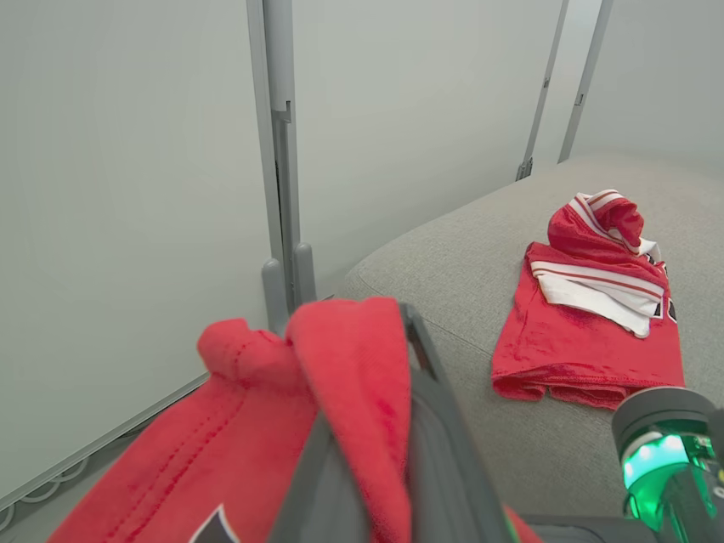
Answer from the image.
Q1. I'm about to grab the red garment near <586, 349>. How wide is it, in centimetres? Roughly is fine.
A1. 17

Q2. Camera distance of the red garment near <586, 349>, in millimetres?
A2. 397

